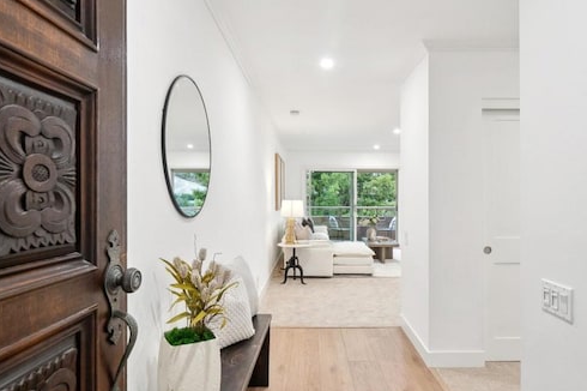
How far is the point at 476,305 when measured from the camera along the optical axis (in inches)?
112

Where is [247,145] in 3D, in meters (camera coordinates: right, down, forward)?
(-0.46, -0.51, 3.76)

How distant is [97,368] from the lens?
2.68ft

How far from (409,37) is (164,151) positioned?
2110mm

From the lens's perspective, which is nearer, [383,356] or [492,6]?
[492,6]

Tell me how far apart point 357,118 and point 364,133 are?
146cm

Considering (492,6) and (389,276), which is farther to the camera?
(389,276)

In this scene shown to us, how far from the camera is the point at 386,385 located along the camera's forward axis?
2.54 meters

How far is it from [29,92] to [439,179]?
2770 mm

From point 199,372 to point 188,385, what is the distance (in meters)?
0.06

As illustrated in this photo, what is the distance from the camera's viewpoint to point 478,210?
2.88 metres

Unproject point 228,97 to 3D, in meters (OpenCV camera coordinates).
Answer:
(-0.51, -0.78, 2.96)

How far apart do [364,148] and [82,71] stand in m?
8.44

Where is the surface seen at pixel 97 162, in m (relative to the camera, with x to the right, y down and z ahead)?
(-0.43, -0.07, 0.83)

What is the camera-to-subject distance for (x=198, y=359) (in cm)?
143

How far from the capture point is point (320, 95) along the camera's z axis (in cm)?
449

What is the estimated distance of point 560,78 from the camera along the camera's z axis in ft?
3.91

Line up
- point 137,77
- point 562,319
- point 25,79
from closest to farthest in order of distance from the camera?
point 25,79 → point 562,319 → point 137,77

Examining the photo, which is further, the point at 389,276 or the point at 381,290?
the point at 389,276

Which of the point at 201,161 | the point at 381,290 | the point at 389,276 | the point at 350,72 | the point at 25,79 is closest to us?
the point at 25,79

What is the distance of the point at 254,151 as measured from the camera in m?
4.23

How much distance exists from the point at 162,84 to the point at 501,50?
8.70 ft

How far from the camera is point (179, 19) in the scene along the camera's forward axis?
190 cm
